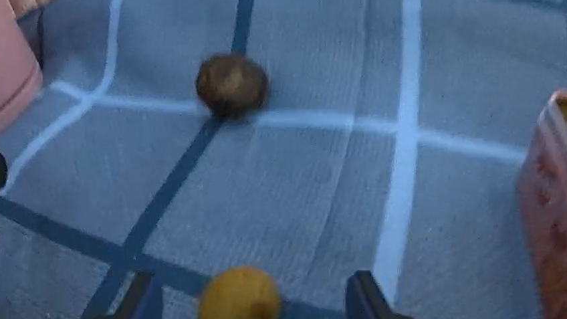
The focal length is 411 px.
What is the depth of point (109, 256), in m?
0.168
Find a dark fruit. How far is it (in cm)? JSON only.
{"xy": [230, 84], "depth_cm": 21.3}
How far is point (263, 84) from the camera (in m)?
0.220
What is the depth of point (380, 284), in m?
0.141
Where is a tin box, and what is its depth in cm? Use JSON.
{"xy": [563, 255], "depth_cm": 10.8}
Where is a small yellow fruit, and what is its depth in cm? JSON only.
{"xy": [238, 307], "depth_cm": 12.2}
